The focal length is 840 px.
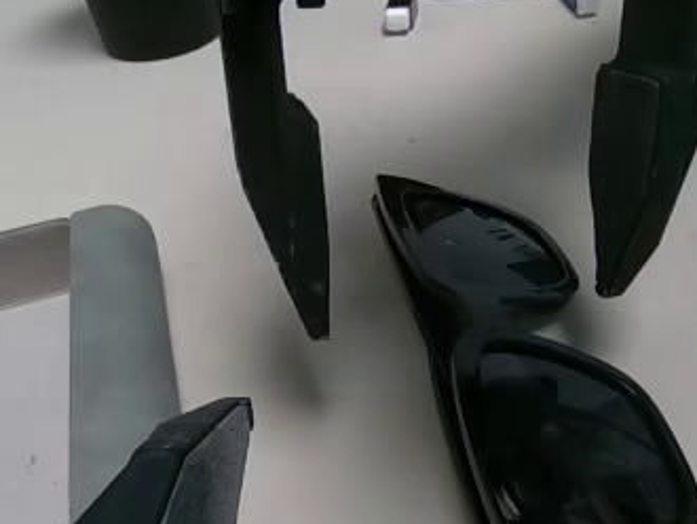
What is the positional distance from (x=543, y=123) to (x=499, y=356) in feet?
0.459

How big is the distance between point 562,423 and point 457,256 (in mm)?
64

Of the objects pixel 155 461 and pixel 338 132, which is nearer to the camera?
pixel 155 461

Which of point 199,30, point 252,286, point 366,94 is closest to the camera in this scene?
point 252,286

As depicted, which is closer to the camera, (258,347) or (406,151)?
(258,347)

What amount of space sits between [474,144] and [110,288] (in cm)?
14.1

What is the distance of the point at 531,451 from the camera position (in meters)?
0.168

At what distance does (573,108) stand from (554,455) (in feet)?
0.578

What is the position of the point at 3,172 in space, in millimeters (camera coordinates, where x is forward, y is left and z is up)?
(335, 134, 34)

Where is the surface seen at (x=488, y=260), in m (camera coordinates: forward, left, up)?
(0.223, -0.038, 0.000)

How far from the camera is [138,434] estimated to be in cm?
18.0

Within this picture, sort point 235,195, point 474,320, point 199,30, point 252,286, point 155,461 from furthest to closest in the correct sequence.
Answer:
1. point 199,30
2. point 235,195
3. point 252,286
4. point 474,320
5. point 155,461

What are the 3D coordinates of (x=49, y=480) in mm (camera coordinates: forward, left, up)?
(202, 72, -53)

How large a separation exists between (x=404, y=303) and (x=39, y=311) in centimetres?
11.1

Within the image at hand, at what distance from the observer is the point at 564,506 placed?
15.8cm

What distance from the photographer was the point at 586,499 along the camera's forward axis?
0.160m

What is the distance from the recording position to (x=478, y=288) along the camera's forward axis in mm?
213

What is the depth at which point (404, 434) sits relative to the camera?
19.5 cm

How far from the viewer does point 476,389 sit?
18.1 cm

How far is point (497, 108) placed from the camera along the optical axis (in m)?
0.318

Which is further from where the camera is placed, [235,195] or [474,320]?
[235,195]

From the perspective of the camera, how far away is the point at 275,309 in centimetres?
24.1

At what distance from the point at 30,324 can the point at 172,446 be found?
168mm
